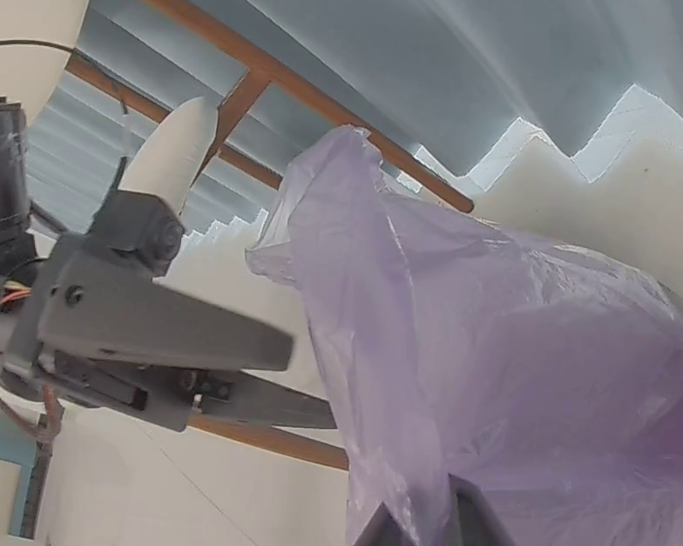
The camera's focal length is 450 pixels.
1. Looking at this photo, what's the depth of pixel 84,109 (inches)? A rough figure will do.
about 36 inches
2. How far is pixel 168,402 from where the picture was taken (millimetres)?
about 191 millimetres
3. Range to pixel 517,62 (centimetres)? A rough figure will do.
about 44 centimetres
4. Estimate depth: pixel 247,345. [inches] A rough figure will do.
about 6 inches
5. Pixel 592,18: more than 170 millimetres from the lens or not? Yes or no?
yes
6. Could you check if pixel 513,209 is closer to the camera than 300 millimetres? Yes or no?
no
